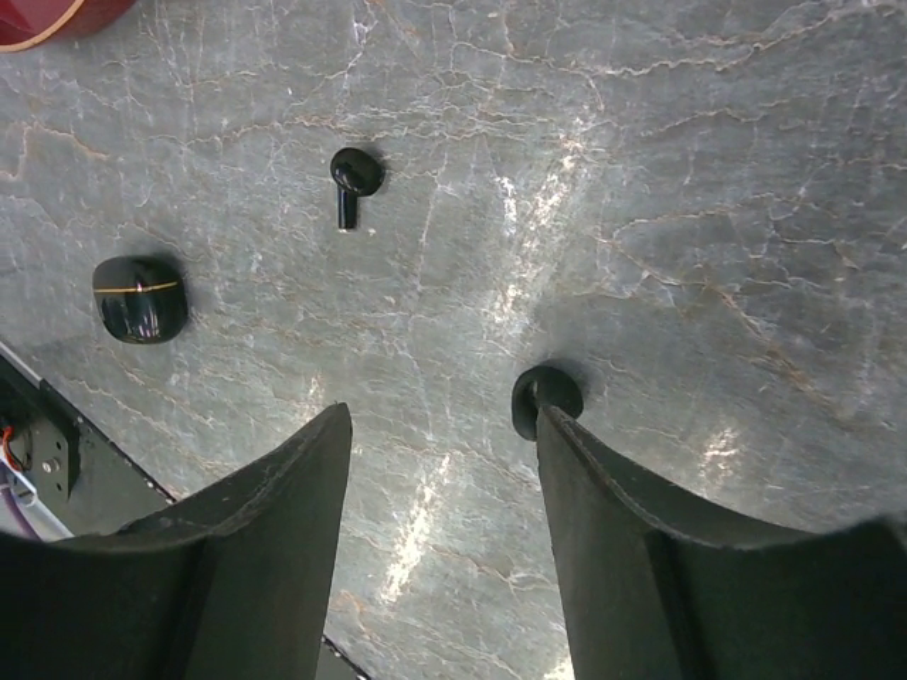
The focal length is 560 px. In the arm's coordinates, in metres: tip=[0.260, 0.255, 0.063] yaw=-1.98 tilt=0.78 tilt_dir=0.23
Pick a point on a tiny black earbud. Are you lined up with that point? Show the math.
Tiny black earbud: pixel (357, 173)
Going straight down, the gripper lands at: (520, 366)
Offset right in the image ≈ -0.058 m
Offset up in the image ≈ 0.065 m
Image right, in the arm's axes = (cos(yaw), sin(yaw)) = (cos(-1.98), sin(-1.98)) = (-0.398, -0.917)
Image up, in the arm's axes = (-sin(yaw), cos(yaw)) = (0.917, -0.398)
Move = offset right × image right + offset up × image up = -0.058 × (-0.398, -0.917) + 0.065 × (0.917, -0.398) = (0.083, 0.027) m
New position = tip + move = (0.260, 0.255) + (0.083, 0.027) = (0.343, 0.282) m
Length of the move = √(0.083² + 0.027²) = 0.087 m
Lined up (within 0.02 m)? 0.087 ≥ 0.02, so no
